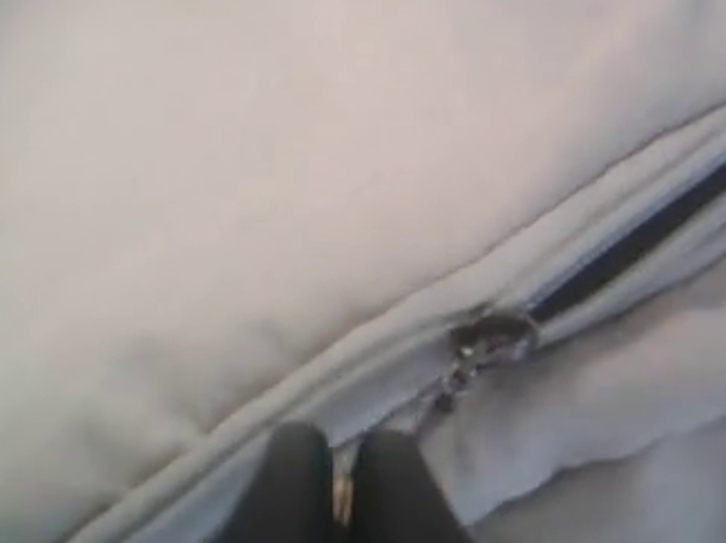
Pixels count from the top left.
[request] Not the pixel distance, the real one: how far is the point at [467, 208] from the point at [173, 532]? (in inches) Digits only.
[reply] 3.0
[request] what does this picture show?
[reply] a close-up of pale fabric with a partly open zipper running diagonally across it, and dark gripper fingers at the bottom edge.
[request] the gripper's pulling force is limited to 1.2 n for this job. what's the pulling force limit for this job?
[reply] the pulling force limit is 1.2 n.
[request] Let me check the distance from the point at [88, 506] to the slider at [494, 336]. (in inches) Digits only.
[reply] 3.0
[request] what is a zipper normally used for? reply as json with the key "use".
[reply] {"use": "opening and closing a gap in fabric by joining its two edges"}
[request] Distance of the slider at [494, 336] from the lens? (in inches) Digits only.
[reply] 7.0
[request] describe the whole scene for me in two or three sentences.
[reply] light, whitish-grey fabric fills the view, with a zipper seam running diagonally from the lower left to the upper right. a metal zipper slider sits along the seam, with a dark gap open to its upper right. two dark gripper fingers reach in from the bottom of the frame.
